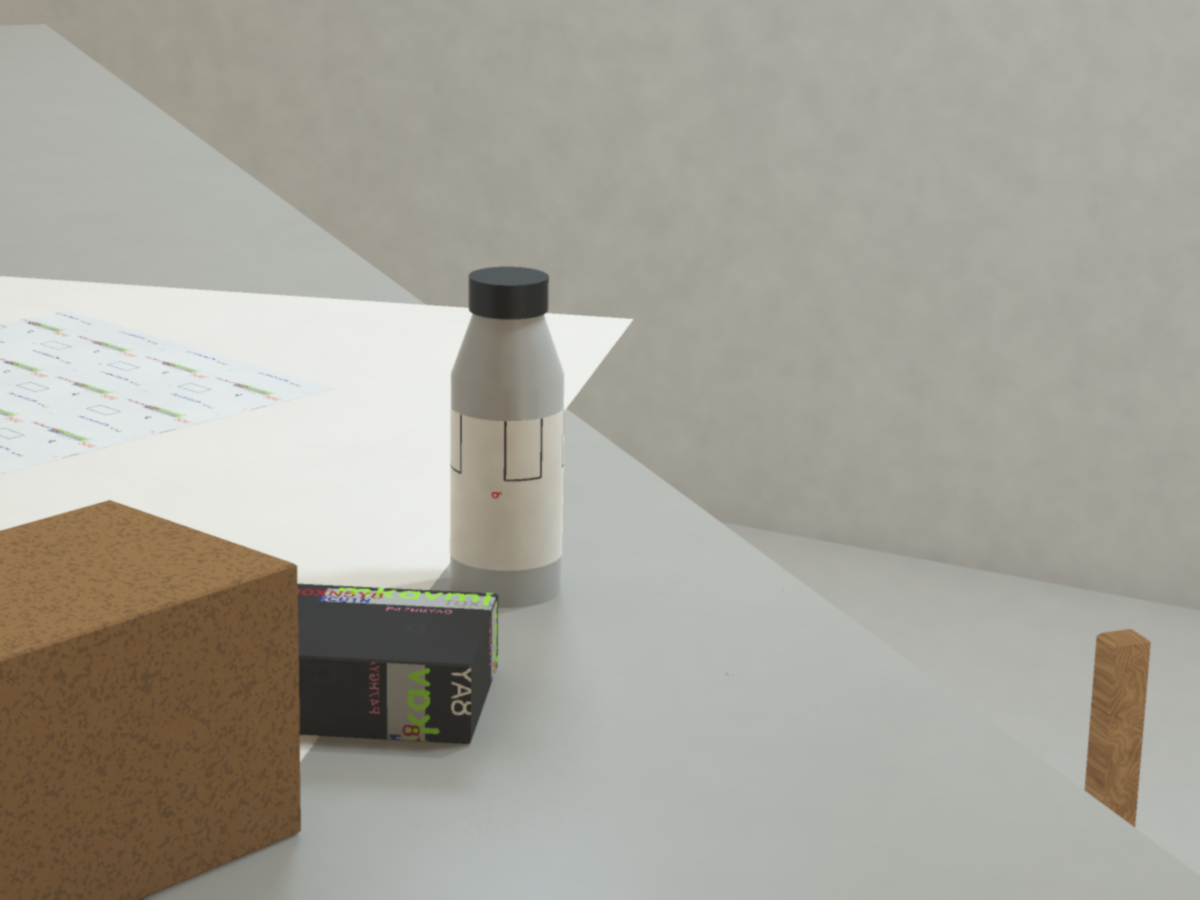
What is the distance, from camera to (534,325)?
3.350 feet

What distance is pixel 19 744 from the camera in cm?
75.5

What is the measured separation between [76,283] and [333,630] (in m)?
0.633

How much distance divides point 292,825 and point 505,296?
24.8cm

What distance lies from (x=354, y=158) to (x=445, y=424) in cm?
287.0

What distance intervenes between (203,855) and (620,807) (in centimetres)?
13.6

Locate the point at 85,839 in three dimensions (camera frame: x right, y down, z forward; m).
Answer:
(-0.146, 0.111, 0.780)

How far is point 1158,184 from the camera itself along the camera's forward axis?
352.0 centimetres

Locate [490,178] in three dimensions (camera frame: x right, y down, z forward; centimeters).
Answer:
(-15.9, -39.4, 399.1)

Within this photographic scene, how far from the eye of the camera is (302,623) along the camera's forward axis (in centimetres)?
94.1

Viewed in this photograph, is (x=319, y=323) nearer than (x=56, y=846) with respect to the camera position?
No

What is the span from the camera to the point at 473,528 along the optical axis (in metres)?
1.036

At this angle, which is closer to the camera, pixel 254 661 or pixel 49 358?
pixel 254 661

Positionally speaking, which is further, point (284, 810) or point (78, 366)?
point (78, 366)

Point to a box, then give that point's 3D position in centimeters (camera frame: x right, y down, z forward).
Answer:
[395, 662], at (-6.8, 7.0, 91.0)

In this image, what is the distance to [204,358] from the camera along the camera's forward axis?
1.372m

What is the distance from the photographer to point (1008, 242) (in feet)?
11.931

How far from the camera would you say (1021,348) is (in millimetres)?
3666
